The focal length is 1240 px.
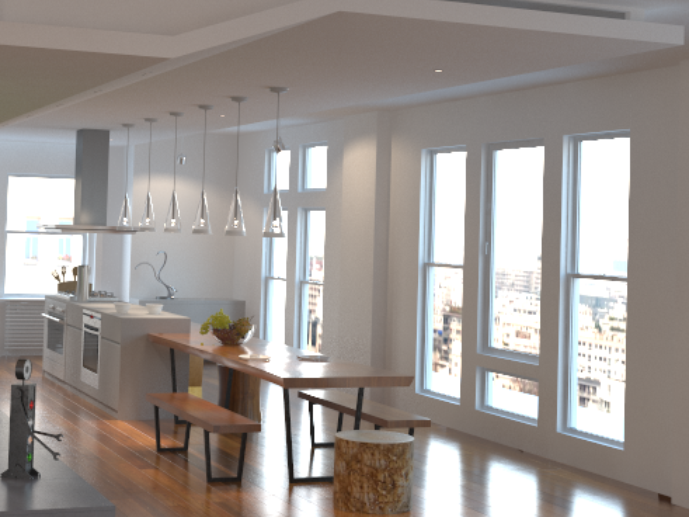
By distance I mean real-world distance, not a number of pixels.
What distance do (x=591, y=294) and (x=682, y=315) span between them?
1.18m

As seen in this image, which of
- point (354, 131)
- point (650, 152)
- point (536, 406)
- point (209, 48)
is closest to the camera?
point (209, 48)

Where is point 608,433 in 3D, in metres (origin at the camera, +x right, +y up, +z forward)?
(1.78, -1.18, 8.79)

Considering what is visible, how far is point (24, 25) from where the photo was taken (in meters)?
4.66

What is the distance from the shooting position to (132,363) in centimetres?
1011

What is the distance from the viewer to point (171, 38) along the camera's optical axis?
4925 millimetres

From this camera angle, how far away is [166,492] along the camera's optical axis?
24.5 feet

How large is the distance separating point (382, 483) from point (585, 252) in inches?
109

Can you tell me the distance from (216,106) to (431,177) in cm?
236

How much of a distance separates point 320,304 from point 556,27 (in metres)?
7.55

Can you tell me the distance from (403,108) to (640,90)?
10.5 feet

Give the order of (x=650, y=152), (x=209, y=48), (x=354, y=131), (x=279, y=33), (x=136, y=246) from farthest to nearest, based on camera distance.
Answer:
(x=136, y=246) → (x=354, y=131) → (x=650, y=152) → (x=279, y=33) → (x=209, y=48)

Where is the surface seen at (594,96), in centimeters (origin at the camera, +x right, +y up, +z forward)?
(173, 113, 882)

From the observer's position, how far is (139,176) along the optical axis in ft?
47.7

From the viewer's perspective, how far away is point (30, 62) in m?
5.14

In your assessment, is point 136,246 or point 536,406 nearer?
point 536,406

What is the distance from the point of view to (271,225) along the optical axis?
8147 millimetres

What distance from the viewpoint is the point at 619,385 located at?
8.69 metres

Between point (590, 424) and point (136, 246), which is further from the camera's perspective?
point (136, 246)

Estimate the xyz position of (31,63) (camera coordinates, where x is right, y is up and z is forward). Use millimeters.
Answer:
(-1335, 829, 5189)

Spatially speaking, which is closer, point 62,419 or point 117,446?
point 117,446

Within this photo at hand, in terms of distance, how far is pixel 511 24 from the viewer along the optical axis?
221 inches

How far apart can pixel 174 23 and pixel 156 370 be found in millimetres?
5540
